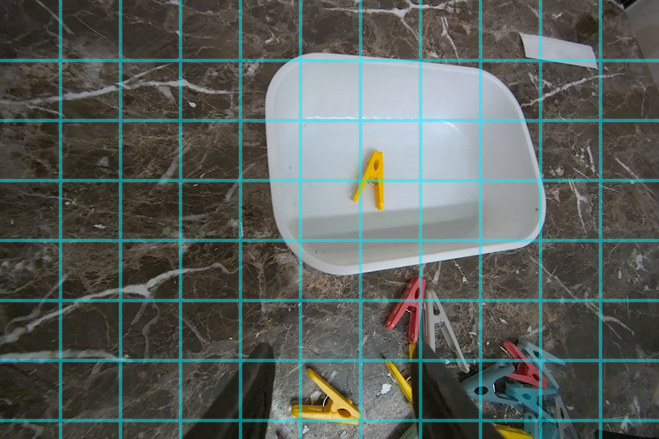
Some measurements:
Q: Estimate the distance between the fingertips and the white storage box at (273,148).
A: About 13.0 centimeters.
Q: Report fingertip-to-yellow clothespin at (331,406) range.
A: It measures 13.8 centimeters.
